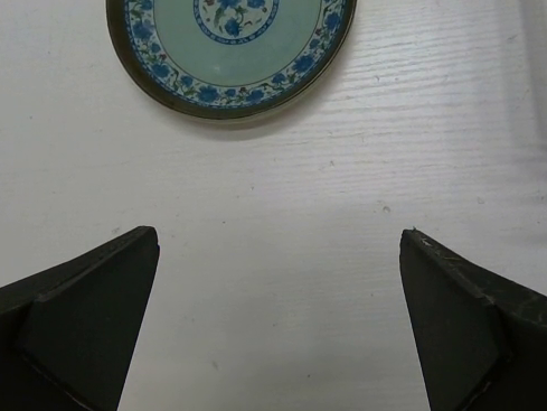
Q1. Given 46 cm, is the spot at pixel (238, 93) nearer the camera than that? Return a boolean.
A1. True

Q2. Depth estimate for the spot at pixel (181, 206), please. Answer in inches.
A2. 11.0

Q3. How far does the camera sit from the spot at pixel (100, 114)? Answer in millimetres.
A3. 289

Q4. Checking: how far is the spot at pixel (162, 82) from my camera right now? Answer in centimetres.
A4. 26.5

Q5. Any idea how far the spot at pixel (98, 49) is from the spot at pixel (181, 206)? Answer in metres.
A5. 0.118

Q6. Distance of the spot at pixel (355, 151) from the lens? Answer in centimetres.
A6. 26.1

